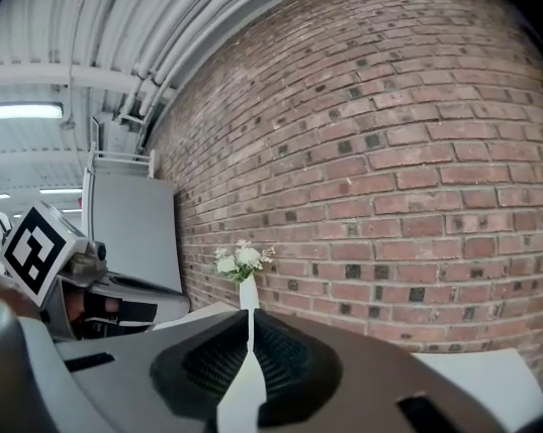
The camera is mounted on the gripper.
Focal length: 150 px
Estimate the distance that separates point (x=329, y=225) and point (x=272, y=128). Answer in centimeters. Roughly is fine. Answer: 41 centimeters.
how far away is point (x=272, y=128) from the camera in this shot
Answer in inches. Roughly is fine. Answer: 22 inches.
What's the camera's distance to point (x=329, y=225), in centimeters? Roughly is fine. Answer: 43 centimeters.
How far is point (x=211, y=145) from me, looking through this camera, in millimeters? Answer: 759 millimeters.
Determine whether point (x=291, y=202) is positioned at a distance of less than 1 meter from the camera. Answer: Yes.
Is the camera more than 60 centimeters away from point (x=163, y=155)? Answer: Yes.
